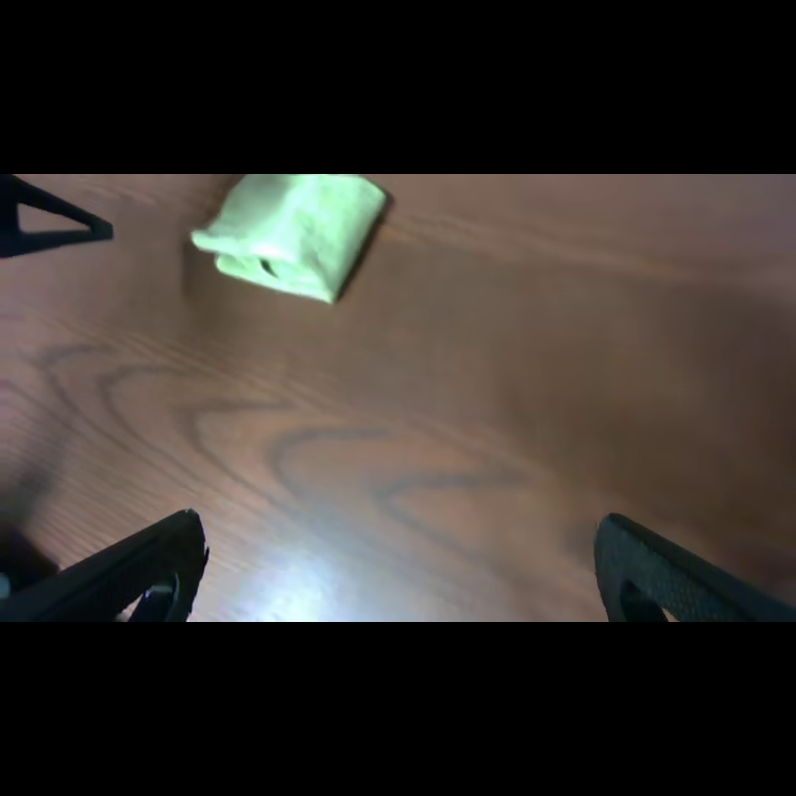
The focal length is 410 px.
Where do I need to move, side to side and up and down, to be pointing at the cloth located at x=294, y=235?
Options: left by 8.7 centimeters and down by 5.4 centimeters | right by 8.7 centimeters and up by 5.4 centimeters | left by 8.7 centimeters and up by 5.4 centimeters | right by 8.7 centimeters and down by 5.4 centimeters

left by 8.7 centimeters and up by 5.4 centimeters

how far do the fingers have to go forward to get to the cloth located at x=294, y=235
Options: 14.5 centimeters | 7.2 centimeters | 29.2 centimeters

29.2 centimeters

